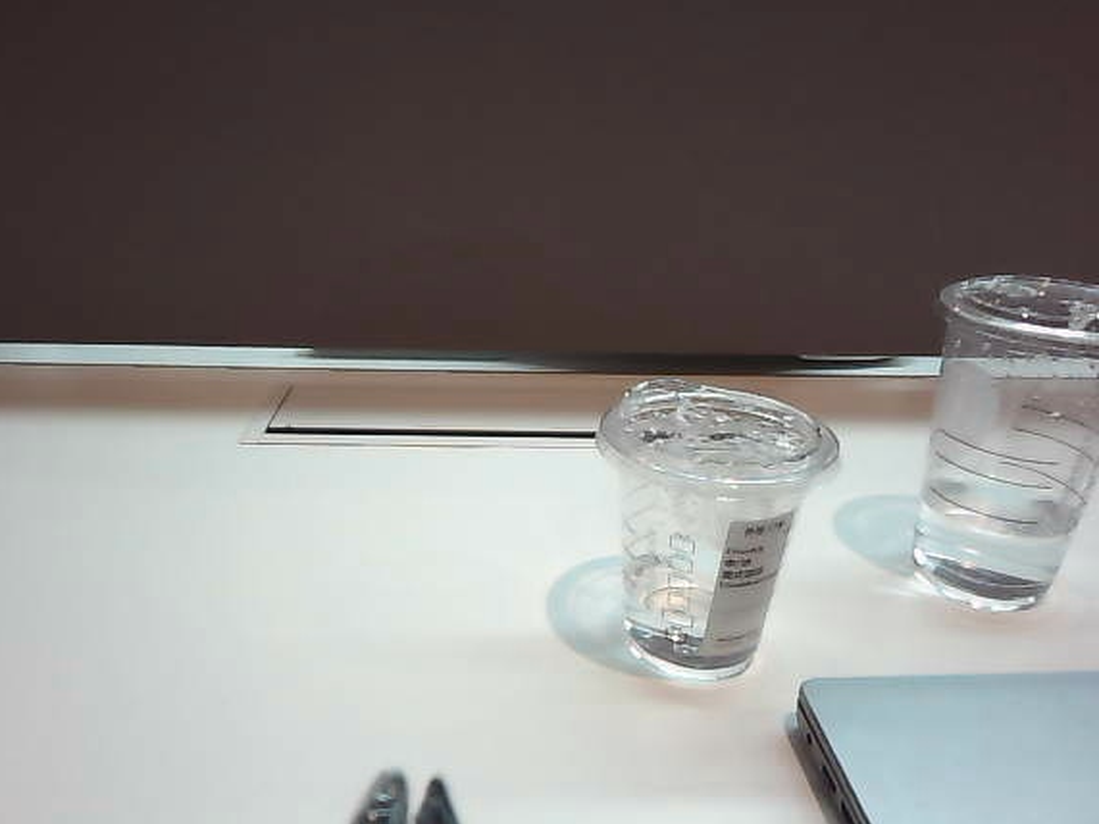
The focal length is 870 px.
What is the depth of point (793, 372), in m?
0.746
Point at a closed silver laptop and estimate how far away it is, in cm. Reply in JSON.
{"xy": [974, 776], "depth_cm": 30.3}
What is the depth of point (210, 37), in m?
0.619
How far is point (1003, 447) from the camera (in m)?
0.400
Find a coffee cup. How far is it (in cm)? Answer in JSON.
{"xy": [716, 526], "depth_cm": 33.9}
